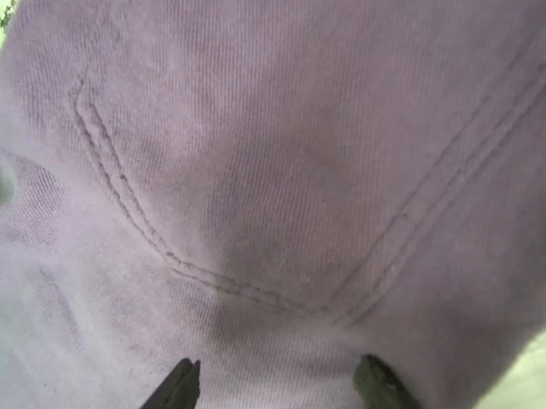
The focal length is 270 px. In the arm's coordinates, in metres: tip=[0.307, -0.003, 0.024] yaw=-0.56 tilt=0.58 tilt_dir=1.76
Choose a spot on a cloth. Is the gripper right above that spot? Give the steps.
Cloth: at (300, 172)
Going straight down, the gripper lands at: (293, 355)
Offset right in the image ≈ 0.004 m
Offset up in the image ≈ 0.065 m
Image right, in the arm's axes = (cos(yaw), sin(yaw)) = (cos(-0.56), sin(-0.56)) = (0.847, -0.531)
Image up, in the arm's axes = (-sin(yaw), cos(yaw)) = (0.531, 0.847)
Move = offset right × image right + offset up × image up = 0.004 × (0.847, -0.531) + 0.065 × (0.531, 0.847) = (0.038, 0.053) m
Goal = tip + move = (0.307, -0.003) + (0.038, 0.053) = (0.345, 0.050) m
Distance to move = √(0.038² + 0.053²) = 0.065 m
Lined up (within 0.02 m)? 0.065 ≥ 0.02, so no
